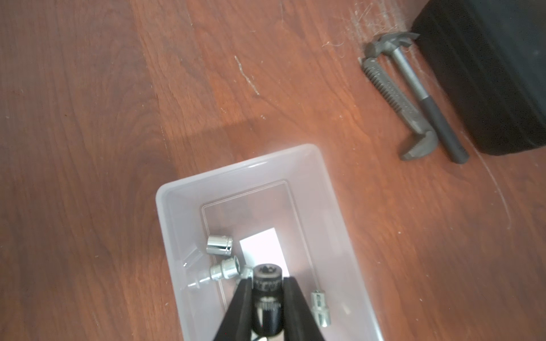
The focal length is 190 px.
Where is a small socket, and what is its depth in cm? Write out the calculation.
Position in the image: (219, 243)
Edges: (207, 243), (232, 246)
Size in pixels = √((232 − 207)² + (246 − 243)²) = 25 px
Actual size ≈ 2.2 cm
Depth = focal length × actual size / size in pixels = 190 × 2.2 / 25 = 16.7 cm
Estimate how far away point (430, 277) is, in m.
0.20
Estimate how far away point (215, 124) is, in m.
0.21
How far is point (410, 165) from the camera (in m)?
0.22
